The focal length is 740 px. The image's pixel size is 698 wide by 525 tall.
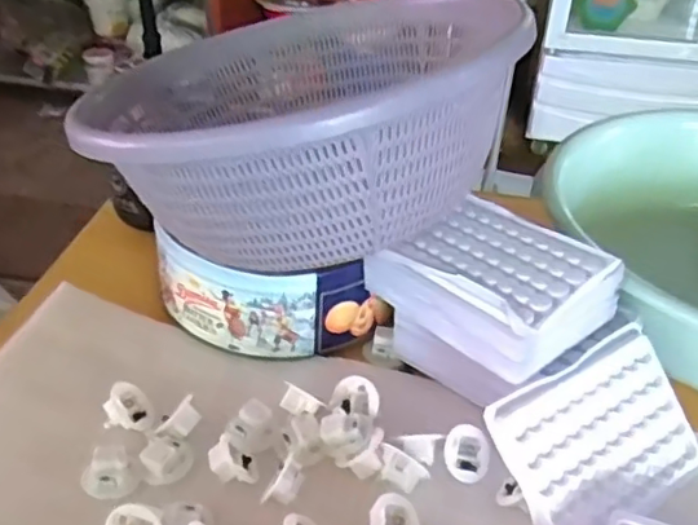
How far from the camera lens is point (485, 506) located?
418mm

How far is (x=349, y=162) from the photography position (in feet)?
1.271

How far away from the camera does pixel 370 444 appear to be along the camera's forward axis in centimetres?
42.6

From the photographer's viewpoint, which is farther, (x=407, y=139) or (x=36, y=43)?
(x=36, y=43)

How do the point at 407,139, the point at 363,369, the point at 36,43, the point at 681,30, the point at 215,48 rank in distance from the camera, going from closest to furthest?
the point at 407,139 → the point at 363,369 → the point at 215,48 → the point at 681,30 → the point at 36,43

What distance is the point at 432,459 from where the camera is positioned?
43.5cm

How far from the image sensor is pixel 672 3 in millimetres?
1904

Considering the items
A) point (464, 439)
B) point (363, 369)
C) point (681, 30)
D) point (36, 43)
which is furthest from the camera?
point (36, 43)

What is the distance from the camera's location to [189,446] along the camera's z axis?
439mm

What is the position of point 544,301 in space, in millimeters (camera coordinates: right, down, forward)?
(109, 22, 415)

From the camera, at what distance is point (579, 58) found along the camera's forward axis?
76.99 inches

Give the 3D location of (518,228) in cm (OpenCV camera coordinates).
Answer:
(10.7, -2.2, 47.2)

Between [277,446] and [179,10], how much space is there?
2228 mm

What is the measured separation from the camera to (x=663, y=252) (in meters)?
0.650

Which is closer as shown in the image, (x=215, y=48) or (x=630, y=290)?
(x=630, y=290)

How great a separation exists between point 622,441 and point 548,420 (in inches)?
2.00

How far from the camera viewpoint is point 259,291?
476 mm

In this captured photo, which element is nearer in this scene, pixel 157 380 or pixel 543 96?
pixel 157 380

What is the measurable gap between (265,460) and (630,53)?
183.8cm

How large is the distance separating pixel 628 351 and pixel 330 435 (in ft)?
0.601

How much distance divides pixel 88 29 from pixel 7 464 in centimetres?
215.3

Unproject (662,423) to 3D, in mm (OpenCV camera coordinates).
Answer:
(184, 95, 435)

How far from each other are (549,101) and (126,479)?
1.819 m
